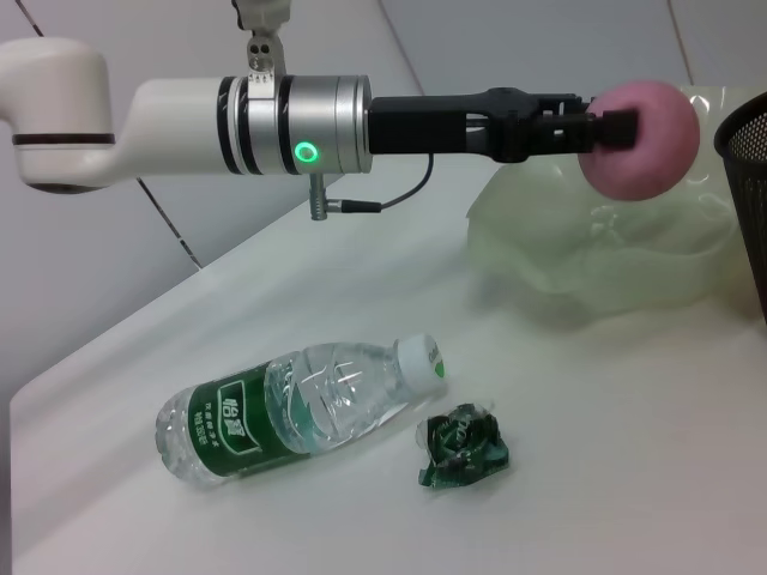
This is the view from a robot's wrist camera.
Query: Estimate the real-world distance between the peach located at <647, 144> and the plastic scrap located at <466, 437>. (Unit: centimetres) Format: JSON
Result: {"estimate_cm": 17.5}
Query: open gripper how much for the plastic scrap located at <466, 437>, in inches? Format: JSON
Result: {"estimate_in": 1.5}
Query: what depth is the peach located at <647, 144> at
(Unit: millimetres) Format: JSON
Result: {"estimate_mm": 372}
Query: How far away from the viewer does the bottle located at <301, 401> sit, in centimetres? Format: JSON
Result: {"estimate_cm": 41.1}
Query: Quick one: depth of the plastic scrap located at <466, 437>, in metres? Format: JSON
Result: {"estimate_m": 0.359}
